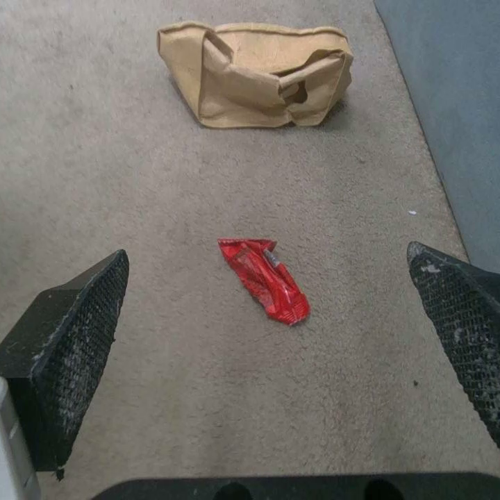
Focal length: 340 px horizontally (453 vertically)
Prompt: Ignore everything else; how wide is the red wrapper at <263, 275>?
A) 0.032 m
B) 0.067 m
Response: A

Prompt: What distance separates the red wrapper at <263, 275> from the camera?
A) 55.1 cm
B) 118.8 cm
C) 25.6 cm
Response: C

